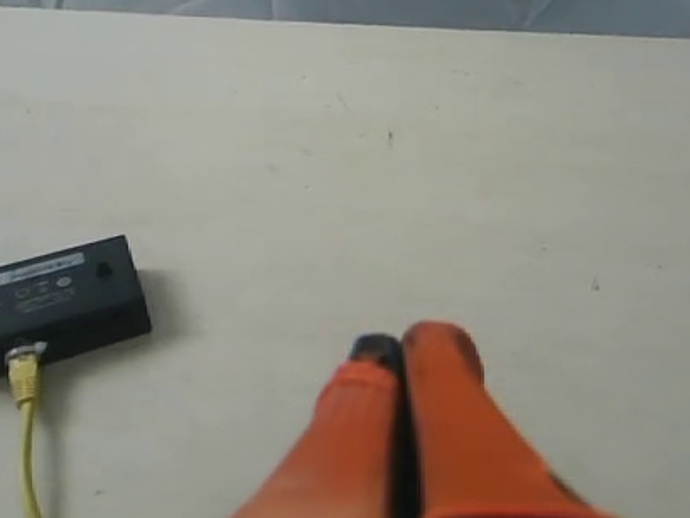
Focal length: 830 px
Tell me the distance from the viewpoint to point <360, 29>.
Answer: 70 cm, roughly.
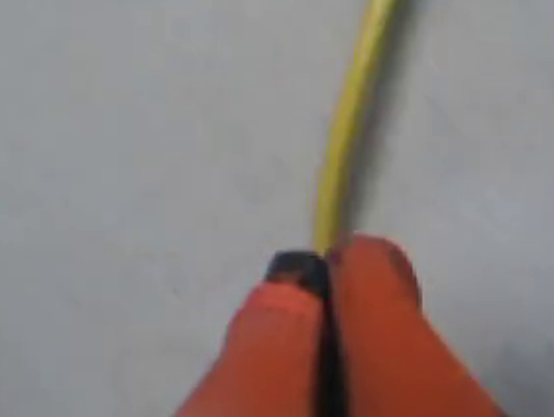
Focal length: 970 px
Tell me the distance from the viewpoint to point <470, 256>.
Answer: 18 cm, roughly.
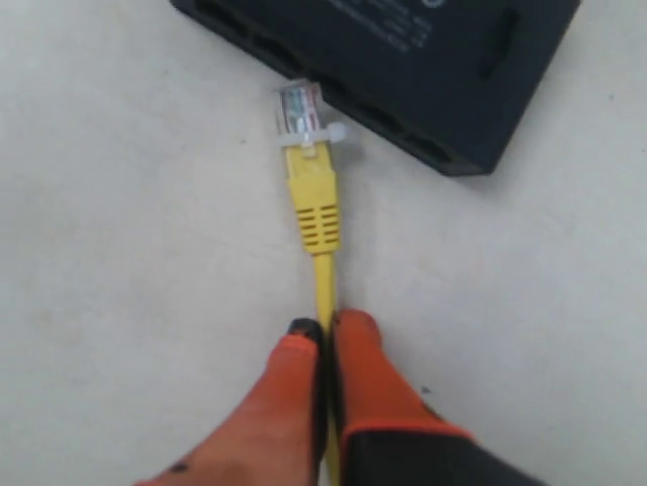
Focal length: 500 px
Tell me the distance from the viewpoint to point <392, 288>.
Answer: 14 cm, roughly.
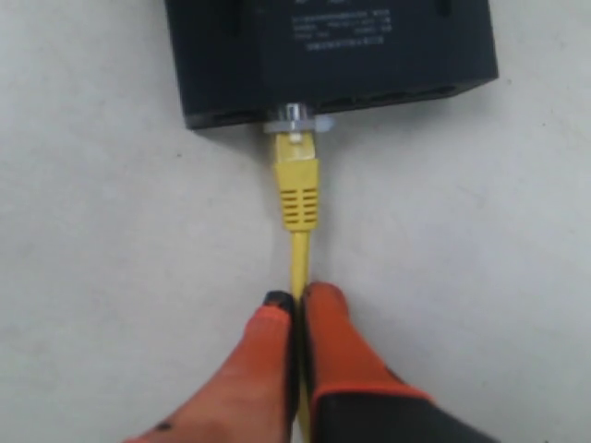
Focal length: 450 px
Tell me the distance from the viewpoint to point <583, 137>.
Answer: 16 cm, roughly.
